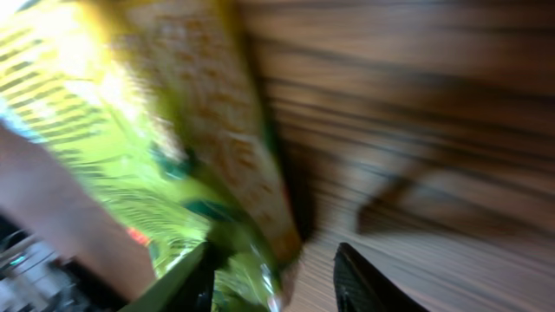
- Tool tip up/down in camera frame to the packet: up
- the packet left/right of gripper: left
